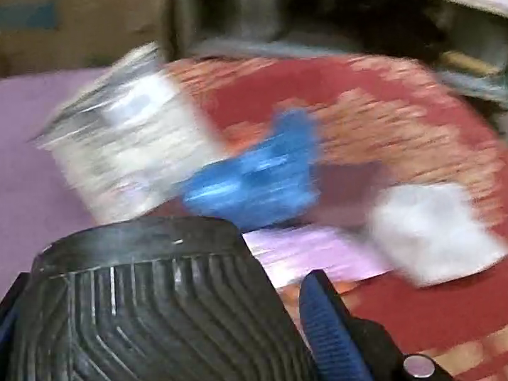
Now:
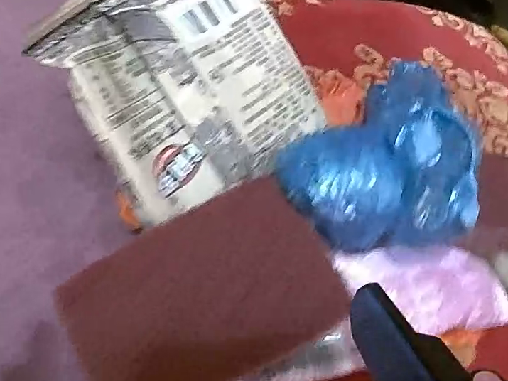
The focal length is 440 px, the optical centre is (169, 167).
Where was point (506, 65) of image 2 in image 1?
[427, 89]
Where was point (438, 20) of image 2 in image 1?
[358, 65]
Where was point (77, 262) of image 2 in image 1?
hidden
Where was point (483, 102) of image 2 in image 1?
[394, 125]
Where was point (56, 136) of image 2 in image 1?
[56, 189]
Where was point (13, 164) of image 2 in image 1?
[29, 209]
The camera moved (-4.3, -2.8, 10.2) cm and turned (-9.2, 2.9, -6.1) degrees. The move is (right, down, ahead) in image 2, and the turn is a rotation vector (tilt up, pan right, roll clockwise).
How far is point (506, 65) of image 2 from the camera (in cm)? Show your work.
In image 1: (427, 89)
Lens distortion: too large to triangulate
Depth by eye ≈ 31.4 cm
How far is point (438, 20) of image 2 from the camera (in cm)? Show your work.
In image 1: (358, 65)
Lens distortion: too large to triangulate
Depth by eye ≈ 33.7 cm
